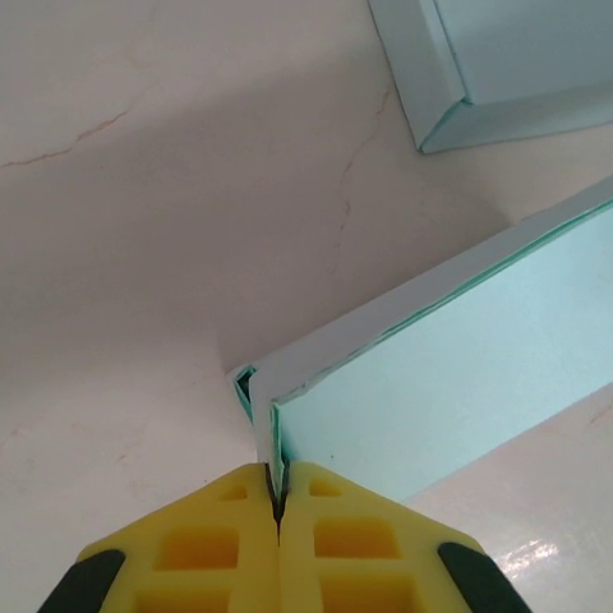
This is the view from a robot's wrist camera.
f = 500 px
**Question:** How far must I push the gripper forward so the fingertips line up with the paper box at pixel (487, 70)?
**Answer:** Roughly 0.158 metres.

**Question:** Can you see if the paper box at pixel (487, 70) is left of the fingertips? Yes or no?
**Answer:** no

